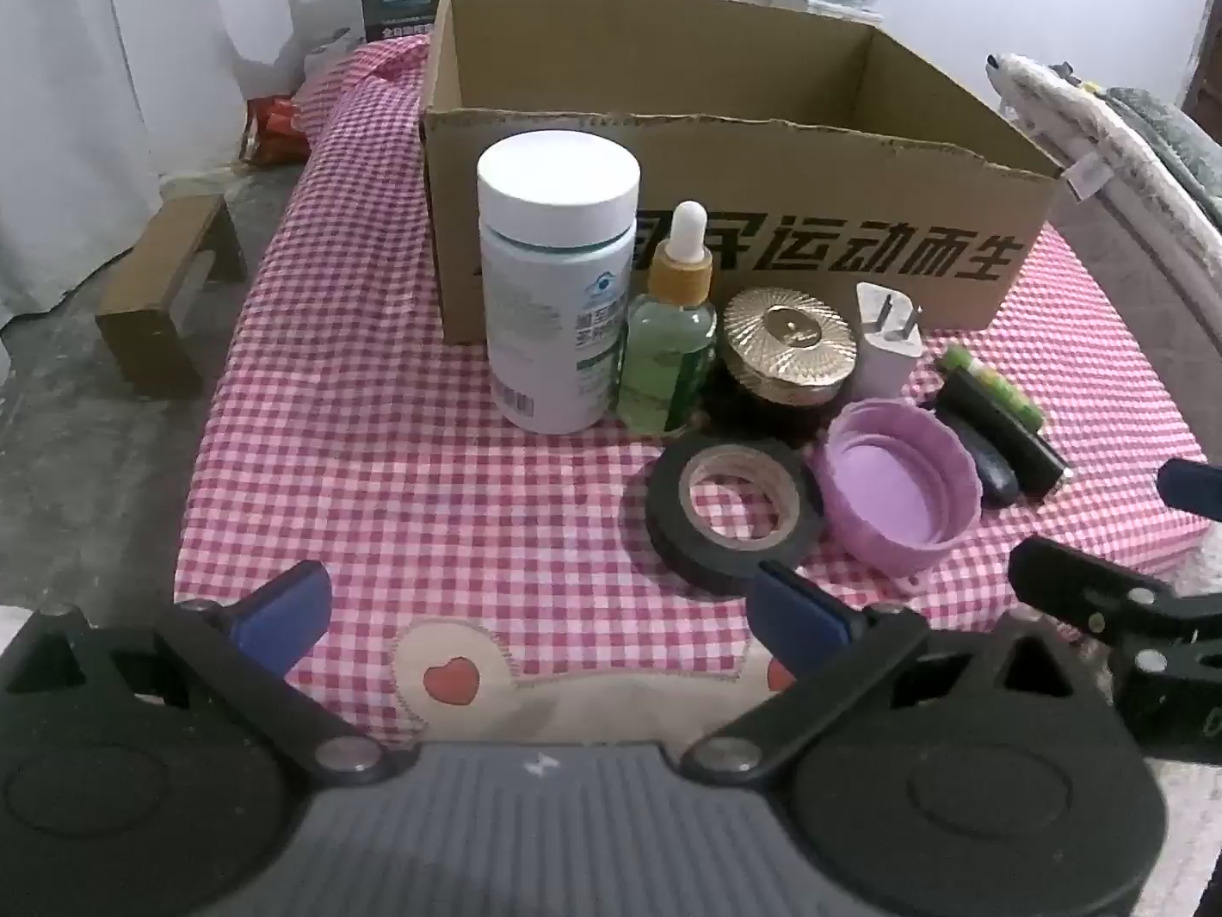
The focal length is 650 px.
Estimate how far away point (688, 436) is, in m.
0.241
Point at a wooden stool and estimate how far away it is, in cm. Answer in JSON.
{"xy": [167, 294], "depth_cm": 78.6}
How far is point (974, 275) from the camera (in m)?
0.277
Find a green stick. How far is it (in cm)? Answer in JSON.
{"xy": [995, 385], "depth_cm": 26.3}
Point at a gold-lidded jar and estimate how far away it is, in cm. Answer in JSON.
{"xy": [787, 345], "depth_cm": 23.4}
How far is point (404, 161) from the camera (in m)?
0.401
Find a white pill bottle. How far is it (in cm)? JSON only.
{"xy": [554, 282], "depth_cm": 20.0}
